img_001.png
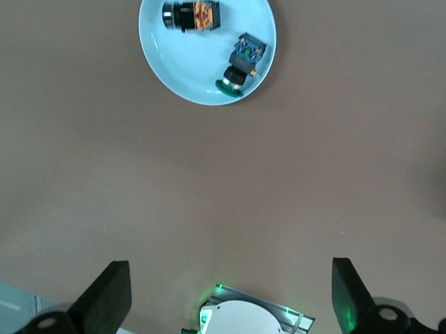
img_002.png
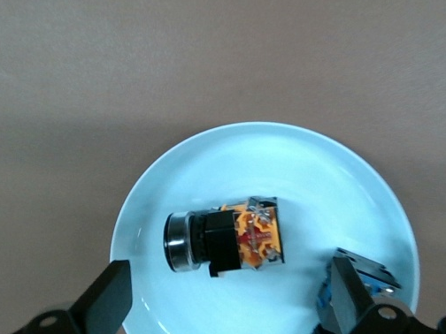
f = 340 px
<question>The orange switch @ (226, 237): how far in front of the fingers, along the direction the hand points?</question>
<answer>2.6 centimetres</answer>
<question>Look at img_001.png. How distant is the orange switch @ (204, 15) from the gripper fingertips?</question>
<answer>32.9 centimetres</answer>
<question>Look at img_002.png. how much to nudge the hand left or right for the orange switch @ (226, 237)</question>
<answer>left 0.6 centimetres</answer>
